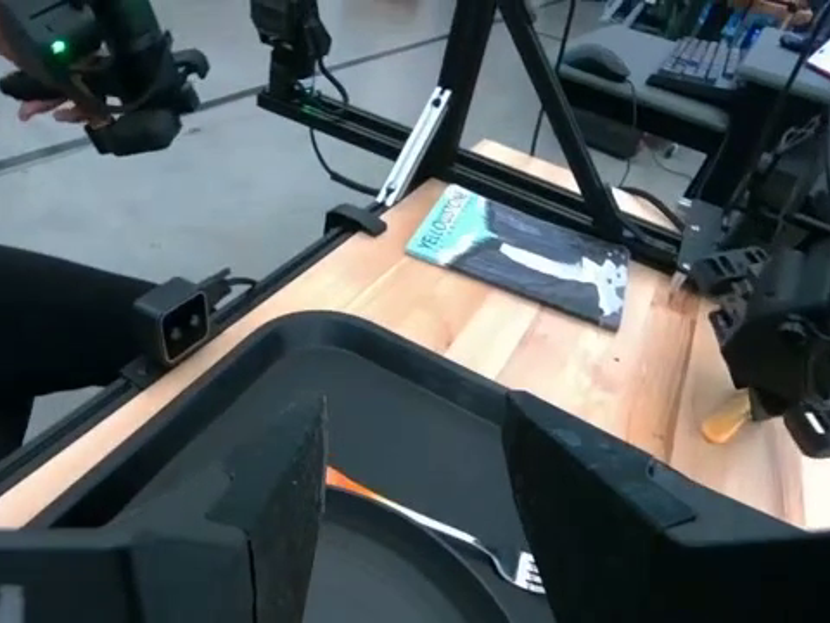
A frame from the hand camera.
Give me the in-plane correction for aiming the gripper at the fork. Roughly is fine.
=> Move the gripper 7cm right and 19cm down.
From the camera, how far is the fork? Roughly is fine.
=> It's 32cm away.
What about the tray @ column 414, row 409, within 20cm of the jaw tips? Write 1 for yes and 0 for no.
=> 0
